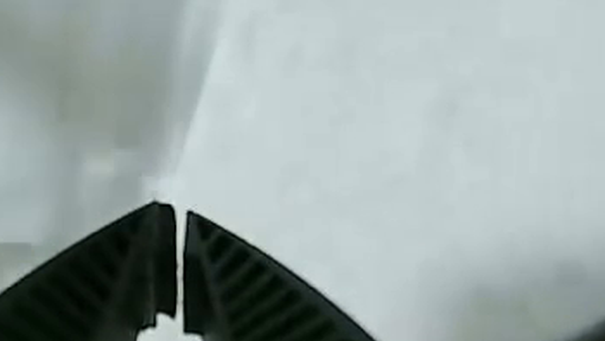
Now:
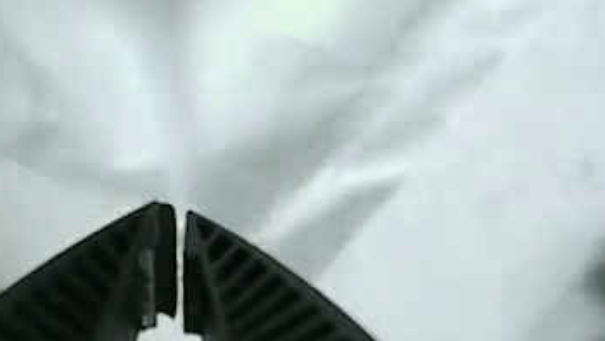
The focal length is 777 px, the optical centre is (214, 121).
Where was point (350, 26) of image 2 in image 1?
hidden
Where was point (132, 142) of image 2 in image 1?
out of view
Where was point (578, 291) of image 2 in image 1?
out of view
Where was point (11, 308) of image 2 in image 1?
on the gripper
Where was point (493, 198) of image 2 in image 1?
out of view
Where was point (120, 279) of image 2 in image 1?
on the gripper
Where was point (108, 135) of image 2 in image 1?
out of view
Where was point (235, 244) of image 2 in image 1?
on the gripper
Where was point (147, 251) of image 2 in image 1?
on the gripper
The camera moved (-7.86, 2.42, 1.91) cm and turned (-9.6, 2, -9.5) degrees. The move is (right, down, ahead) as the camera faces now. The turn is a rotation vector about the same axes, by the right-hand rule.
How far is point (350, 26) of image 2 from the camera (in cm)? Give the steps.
Same point in image 1: hidden, so can't triangulate
Depth: about 17.1 cm
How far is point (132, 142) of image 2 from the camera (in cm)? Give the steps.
Same point in image 1: out of view, so can't triangulate
Depth: about 19.6 cm
